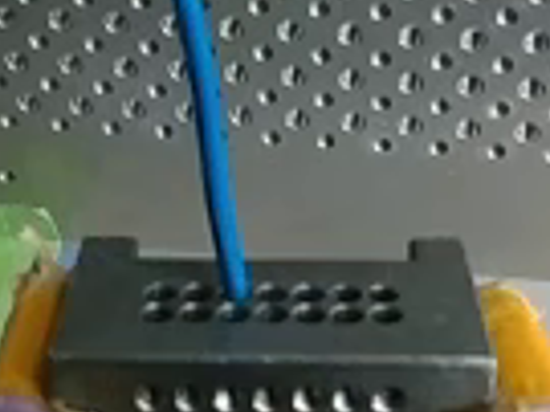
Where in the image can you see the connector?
(270, 320)

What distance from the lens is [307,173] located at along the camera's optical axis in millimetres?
452

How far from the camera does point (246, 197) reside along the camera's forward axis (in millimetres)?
467

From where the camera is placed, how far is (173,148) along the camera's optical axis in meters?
0.455

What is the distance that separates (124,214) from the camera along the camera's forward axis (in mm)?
487

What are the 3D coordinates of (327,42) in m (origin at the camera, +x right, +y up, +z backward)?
(0.018, 0.054, -0.405)

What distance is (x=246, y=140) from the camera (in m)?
0.445

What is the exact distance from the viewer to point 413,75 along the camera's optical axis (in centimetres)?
41.6

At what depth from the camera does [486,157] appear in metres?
0.433

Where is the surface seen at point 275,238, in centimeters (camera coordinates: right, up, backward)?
(0.0, -1.3, -48.5)

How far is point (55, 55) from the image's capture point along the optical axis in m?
0.428
